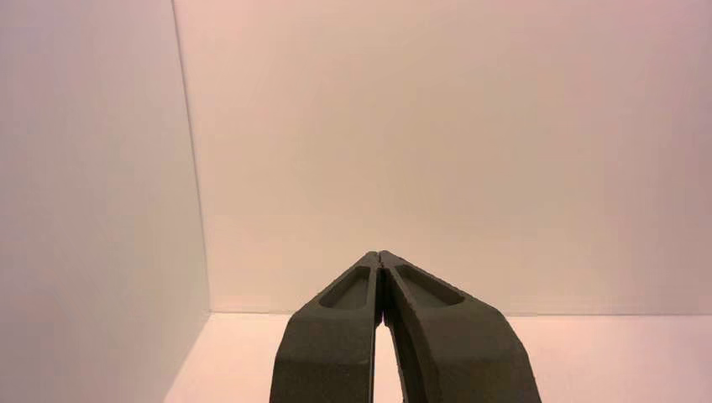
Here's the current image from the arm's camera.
Judging from the image, how far is the spot at (628,158) from the spot at (293,197) (centimetres)?
about 54.6cm
Could you estimate how far the spot at (365,198) is from the camera (centimetres)?
about 60.6cm
Where along the depth axis is the spot at (293,197), counting from the camera (centimetres)?
about 60.8cm
So how far away from us is the spot at (511,183) in this picture (centimetres)?
about 59.4cm
So how far is the spot at (473,187) from the spot at (511,183) (centimetres)?
about 6.2cm
How far does the spot at (473,187) lie from the point of view of this shot (centimetres)?
about 59.6cm
Seen from the camera, which is farther off, the spot at (570,313) or the spot at (628,158)?
the spot at (570,313)
I want to know how far the spot at (607,167) is from the camera. [centimetres]
about 58.3cm
